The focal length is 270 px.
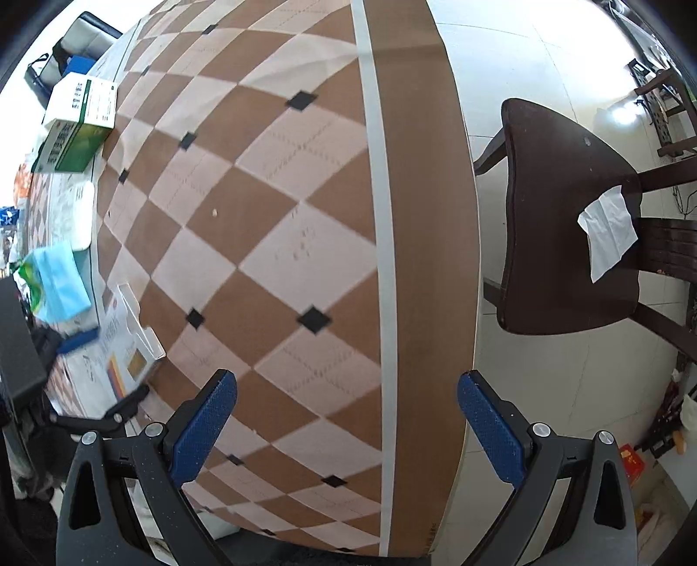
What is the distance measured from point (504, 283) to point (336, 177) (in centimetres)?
39.0

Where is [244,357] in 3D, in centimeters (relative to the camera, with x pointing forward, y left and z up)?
(14.3, 5.8, -3.5)

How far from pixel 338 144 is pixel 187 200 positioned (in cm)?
9.4

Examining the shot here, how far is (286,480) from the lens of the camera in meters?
0.161

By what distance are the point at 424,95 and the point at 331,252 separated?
8.9 centimetres

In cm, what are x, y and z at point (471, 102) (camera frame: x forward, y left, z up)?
(66.4, -42.3, 66.0)

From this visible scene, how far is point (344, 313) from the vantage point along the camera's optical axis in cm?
12.5

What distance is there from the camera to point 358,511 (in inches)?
6.11

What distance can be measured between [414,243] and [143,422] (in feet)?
0.984

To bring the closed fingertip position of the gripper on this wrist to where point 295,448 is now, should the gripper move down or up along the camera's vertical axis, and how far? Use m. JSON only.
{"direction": "down", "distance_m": 0.062}

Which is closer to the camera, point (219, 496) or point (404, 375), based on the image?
point (404, 375)

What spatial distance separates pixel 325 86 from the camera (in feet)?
0.342

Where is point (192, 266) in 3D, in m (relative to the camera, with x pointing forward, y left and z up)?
(0.140, 0.091, 0.017)

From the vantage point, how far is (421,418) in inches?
5.05

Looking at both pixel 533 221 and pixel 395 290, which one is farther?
pixel 533 221

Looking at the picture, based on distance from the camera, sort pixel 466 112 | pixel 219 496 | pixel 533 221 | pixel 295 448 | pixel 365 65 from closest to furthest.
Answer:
pixel 365 65, pixel 295 448, pixel 219 496, pixel 533 221, pixel 466 112

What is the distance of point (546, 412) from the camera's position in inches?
31.25

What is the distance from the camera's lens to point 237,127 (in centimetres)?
11.7

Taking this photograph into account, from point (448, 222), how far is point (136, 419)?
33.0cm

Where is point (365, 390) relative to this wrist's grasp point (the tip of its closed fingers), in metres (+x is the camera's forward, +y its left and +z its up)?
(0.002, -0.008, -0.012)

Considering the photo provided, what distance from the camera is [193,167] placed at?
0.127 metres

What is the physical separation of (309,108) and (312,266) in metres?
0.080

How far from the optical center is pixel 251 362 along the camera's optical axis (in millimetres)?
143

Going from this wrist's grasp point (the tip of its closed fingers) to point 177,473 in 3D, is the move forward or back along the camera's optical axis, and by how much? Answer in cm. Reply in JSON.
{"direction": "back", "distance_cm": 7.7}

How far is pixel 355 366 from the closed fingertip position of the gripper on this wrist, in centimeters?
0.4

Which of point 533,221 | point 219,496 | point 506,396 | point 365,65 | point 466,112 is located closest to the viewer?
point 365,65

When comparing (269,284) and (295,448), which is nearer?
(269,284)
